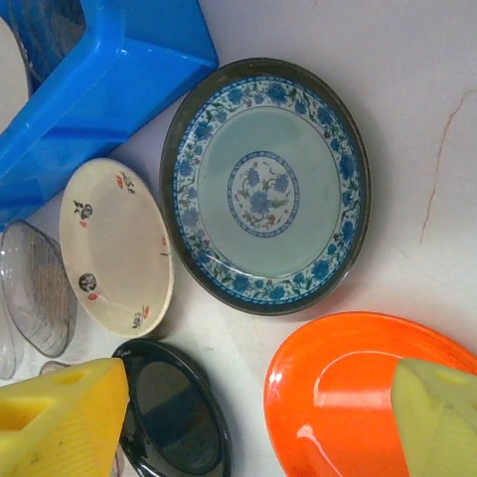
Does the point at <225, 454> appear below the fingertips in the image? Yep.
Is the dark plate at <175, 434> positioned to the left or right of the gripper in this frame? left
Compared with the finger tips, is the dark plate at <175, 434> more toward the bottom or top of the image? Bottom.
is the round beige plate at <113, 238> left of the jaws Yep.
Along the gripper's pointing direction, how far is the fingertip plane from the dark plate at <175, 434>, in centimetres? 14.7
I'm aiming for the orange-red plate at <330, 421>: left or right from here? right
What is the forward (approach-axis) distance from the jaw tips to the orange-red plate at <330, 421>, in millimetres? 96
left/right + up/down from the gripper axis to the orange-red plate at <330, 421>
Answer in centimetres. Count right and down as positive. [4.5, 13.8]
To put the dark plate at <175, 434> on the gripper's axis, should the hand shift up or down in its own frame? down
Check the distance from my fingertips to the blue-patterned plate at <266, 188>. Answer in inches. 6.3
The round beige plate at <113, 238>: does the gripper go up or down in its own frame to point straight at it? down
